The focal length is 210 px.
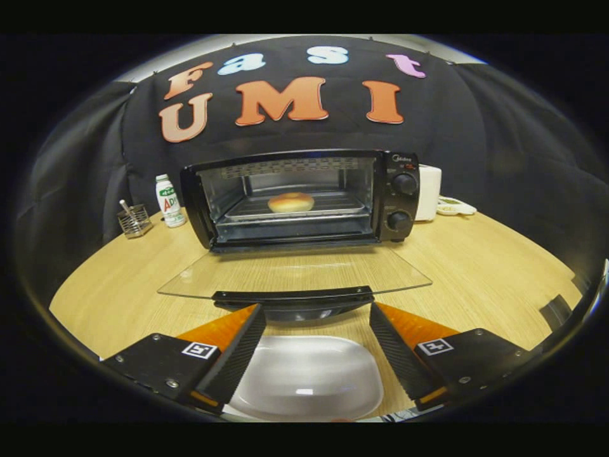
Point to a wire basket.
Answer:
(134,220)

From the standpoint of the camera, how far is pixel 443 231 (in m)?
0.392

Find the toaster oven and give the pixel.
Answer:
[301,198]

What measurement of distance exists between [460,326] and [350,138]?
0.875 metres

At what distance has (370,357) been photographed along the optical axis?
14.3 cm

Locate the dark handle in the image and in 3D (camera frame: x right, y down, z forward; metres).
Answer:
(293,296), at (-0.010, 0.067, 0.171)

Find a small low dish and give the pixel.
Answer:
[456,207]

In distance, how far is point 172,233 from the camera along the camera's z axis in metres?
0.519

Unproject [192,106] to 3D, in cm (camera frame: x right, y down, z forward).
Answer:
(-57.1, -70.7, 74.4)

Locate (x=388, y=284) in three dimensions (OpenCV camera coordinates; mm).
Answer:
(111, 85, 249)

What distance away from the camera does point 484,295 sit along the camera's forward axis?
0.185 m

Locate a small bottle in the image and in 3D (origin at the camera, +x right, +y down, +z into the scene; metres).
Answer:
(170, 201), at (-0.404, -0.097, 0.529)

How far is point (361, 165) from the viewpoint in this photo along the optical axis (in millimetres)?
287

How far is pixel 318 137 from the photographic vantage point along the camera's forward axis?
824mm

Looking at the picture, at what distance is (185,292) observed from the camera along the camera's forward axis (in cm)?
25.7

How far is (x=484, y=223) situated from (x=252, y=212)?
0.584 meters

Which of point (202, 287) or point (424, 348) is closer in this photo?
point (424, 348)

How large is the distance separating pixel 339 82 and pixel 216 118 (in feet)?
1.942

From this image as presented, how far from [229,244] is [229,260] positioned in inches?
1.52

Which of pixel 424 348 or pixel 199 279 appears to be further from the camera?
pixel 199 279

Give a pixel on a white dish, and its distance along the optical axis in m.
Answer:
(307, 377), 0.131 m

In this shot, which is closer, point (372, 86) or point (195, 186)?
point (195, 186)

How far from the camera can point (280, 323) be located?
20.3 centimetres
